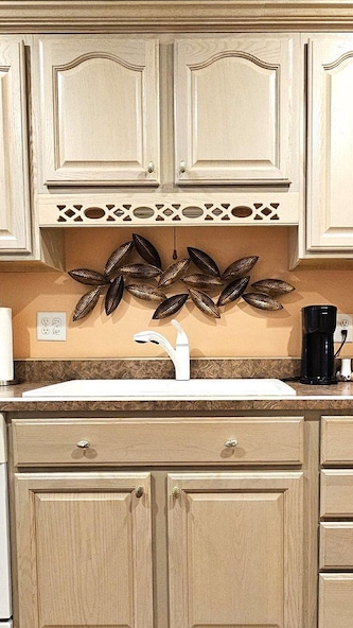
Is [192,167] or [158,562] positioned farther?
[192,167]

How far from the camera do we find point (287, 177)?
196cm

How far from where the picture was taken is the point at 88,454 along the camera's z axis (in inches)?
67.8

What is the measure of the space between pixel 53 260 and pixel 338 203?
1.11 m

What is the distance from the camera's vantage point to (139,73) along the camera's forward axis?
202 cm

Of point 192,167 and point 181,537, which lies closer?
point 181,537

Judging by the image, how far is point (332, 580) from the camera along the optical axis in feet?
5.38

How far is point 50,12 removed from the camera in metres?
2.04

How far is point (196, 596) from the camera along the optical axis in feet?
5.50

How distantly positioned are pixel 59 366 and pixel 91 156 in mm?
844

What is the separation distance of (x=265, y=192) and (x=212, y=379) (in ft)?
2.54

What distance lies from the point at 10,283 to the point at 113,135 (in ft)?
2.57

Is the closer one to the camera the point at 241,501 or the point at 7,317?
the point at 241,501

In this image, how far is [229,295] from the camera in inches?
89.6

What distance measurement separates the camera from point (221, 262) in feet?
7.58

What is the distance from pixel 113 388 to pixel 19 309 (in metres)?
0.57

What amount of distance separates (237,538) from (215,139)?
4.50ft

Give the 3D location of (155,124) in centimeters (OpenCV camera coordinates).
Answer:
(-7, -65, 201)

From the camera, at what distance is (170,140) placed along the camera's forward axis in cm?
203

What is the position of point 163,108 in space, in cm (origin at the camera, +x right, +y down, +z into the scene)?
(-4, -71, 202)

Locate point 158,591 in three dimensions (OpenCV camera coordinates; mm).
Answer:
(-59, 911, 1695)
